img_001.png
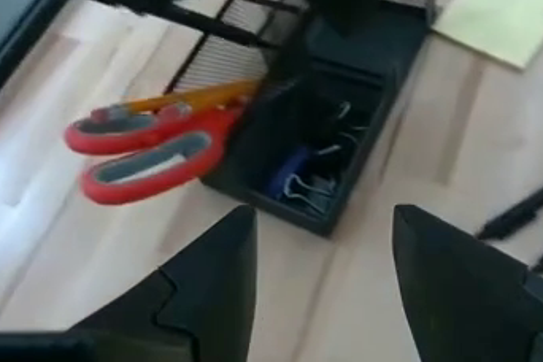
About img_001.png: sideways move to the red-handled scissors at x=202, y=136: Left by 5.1 centimetres.
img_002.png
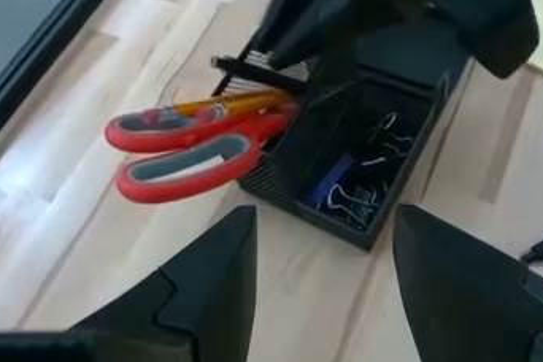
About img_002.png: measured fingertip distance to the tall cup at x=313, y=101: 21.3 centimetres.
